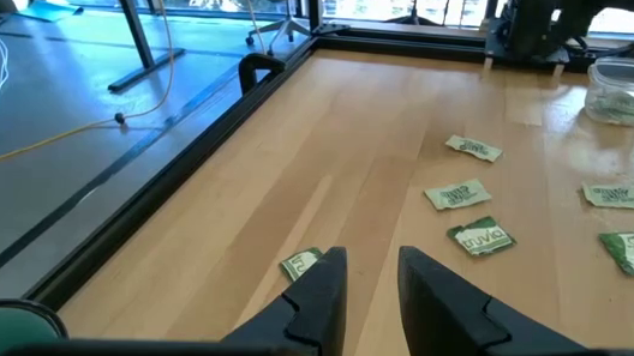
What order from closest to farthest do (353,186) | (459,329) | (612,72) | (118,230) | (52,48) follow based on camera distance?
(459,329) → (118,230) → (353,186) → (612,72) → (52,48)

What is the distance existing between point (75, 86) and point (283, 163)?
2836 millimetres

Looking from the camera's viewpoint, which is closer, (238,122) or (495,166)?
(495,166)

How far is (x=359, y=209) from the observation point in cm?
39.2

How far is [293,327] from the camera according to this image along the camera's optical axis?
0.061 m

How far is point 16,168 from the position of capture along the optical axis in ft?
6.451

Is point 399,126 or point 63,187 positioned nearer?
point 399,126

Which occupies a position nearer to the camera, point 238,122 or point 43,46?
point 238,122

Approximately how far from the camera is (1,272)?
1.430m

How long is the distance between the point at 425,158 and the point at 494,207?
0.336 ft

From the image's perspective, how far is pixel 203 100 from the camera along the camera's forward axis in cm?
246.8

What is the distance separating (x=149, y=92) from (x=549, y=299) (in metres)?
2.709

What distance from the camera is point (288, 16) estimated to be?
10.231 ft

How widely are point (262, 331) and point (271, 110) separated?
0.526m

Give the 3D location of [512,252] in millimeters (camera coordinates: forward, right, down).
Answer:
(336, 172, 66)

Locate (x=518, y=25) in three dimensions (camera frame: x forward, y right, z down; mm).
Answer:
(610, 315, -238)

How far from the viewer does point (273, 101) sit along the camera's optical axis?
0.593 metres

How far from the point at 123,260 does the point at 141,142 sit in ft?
6.339

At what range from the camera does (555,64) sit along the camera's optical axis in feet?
1.982

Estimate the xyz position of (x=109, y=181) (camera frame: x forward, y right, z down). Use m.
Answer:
(1.843, -0.976, 0.018)

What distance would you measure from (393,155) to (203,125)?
192.0 cm

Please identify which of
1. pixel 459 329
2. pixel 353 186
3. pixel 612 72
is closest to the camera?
pixel 459 329

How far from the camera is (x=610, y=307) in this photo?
0.938 ft
